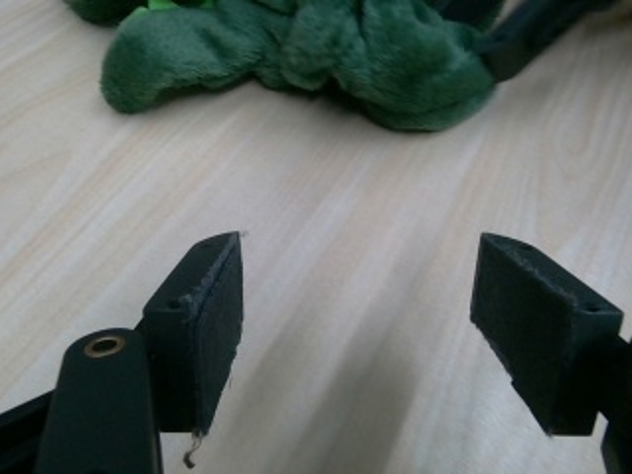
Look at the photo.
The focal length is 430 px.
Query: Is the camera more than 330 mm away from point (388,151)? True or false?
Result: False
Query: Estimate how far point (629,307) lies from point (388,151) in the physical scene. Use millimeters.
Result: 99 mm
Query: How far is point (303,368) from where the picture was taken in millimeters?
Result: 125 mm
Query: how far between point (579,226) and point (263,370)
Use millimeters.
Result: 124 mm
Query: what depth is point (401,370) at
Use millimeters.
Result: 126 mm
Query: how far away is point (263,370) from the camera in this shot
Use millimeters.
Result: 124 mm
Query: How far does point (384,198) lie from the point of view of this shot in millimeters?
Result: 156 mm
Query: Could you estimate how far point (629,307) is from the camera in millimeters?
Result: 140 mm
